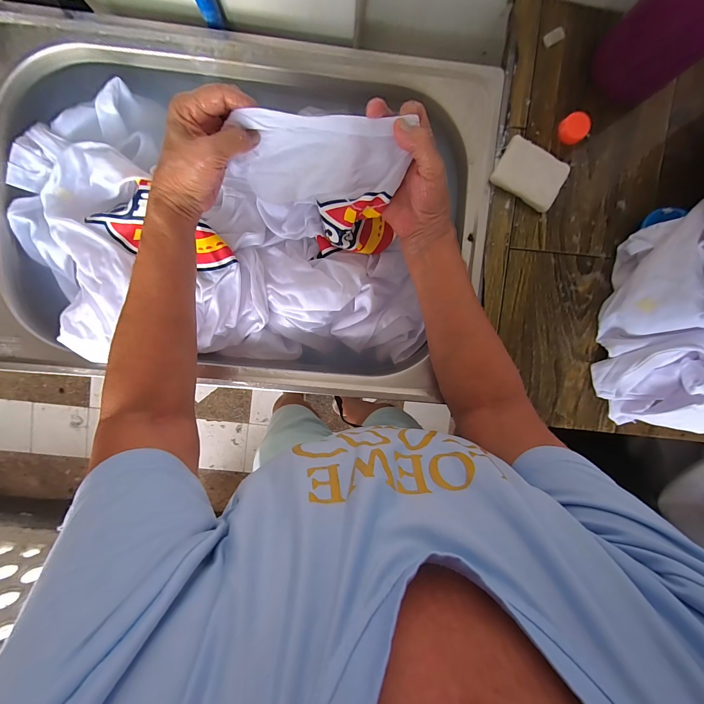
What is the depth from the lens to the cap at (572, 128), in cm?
36.7
